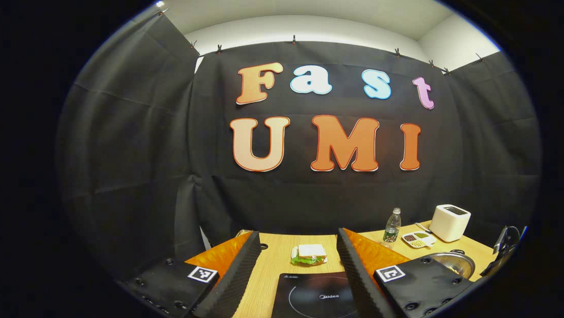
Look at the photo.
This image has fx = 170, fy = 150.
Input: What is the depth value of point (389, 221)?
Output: 52.4 cm
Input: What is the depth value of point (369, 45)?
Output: 81.6 cm
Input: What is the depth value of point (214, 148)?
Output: 87.7 cm
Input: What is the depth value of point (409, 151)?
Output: 72.7 cm
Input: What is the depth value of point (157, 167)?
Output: 59.1 cm
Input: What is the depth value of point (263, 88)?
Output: 83.4 cm
